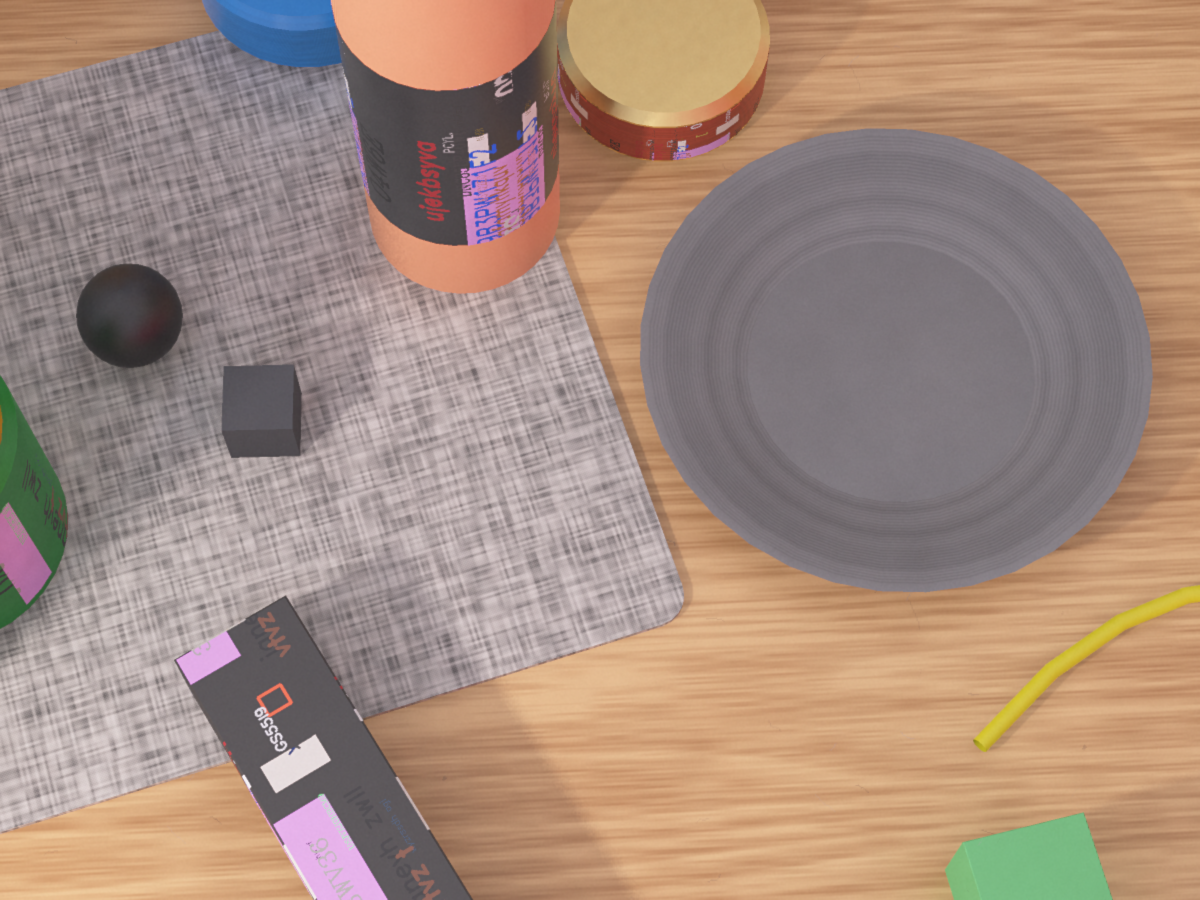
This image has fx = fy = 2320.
1. Could you check if the can at (662, 72) is closer to the camera than 40 cm?
[1] Yes [2] No
2
2. I'd like the distance from the camera to the ball at (129, 315).
[1] 86.3 cm [2] 127.0 cm
1
3. Range to the plate at (896, 360)?
[1] 29.4 cm [2] 51.4 cm [3] 89.8 cm
3
4. Is the block at (261, 411) less than 64 cm from the camera?
[1] No [2] Yes
1
5. If I'm looking through this camera, how far away is the surface at (982, 513)?
[1] 86.7 cm [2] 37.8 cm [3] 57.3 cm
1
6. How far is the surface at (415, 243) from me, looking through this camera?
[1] 87.9 cm [2] 141.9 cm
1
